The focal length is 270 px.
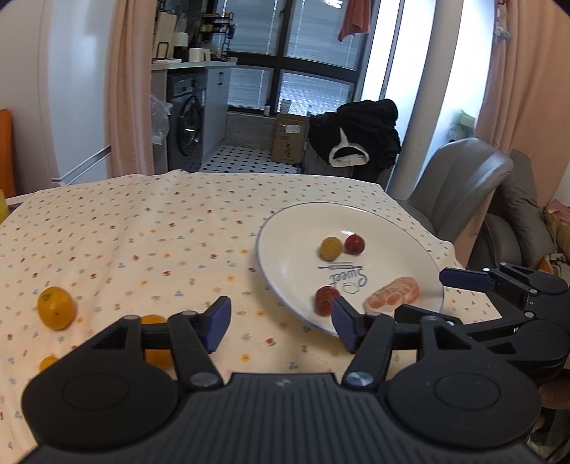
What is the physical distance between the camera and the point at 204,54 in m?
1.53

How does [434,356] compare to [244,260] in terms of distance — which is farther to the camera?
[244,260]

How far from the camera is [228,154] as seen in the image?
2.47 m

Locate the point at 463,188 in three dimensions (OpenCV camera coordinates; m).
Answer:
(0.718, -0.197, 0.864)

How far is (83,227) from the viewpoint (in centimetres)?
28.3

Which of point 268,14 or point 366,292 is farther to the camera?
point 268,14

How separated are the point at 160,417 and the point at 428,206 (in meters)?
1.29

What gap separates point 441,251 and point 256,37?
8.982 ft

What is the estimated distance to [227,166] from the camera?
7.344ft

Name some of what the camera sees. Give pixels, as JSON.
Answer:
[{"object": "kumquat", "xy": [56, 307]}]

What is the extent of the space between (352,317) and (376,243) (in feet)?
0.79

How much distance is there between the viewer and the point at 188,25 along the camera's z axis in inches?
73.29

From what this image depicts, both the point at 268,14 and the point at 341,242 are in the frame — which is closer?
the point at 341,242

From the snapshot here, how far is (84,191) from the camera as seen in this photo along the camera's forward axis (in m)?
0.35

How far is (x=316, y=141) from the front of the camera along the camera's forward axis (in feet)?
3.67

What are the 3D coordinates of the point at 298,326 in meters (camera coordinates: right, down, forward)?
(0.014, 0.079, 0.230)

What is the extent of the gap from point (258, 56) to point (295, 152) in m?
1.10

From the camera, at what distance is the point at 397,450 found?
0.04 metres
